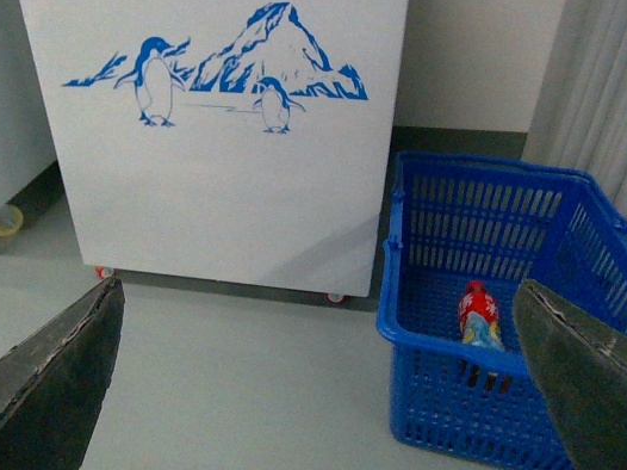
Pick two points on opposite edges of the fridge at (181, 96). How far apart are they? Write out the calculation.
True size ≈ 52.2 cm
Edge pixels: (43, 96), (395, 96)
Apparent size = 395 − 43 = 352 px
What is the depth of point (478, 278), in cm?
91.0
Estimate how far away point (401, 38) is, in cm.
59.6
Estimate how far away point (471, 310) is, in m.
0.758
